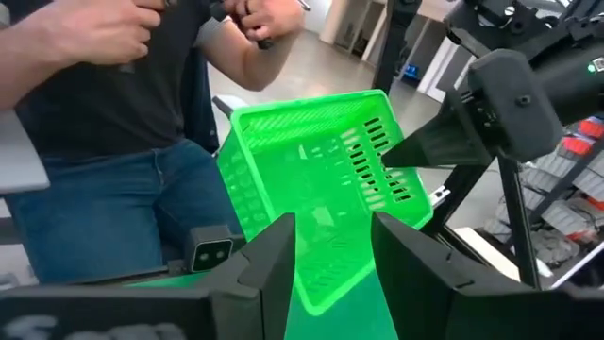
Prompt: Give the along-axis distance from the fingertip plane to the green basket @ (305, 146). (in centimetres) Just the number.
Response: 15.6

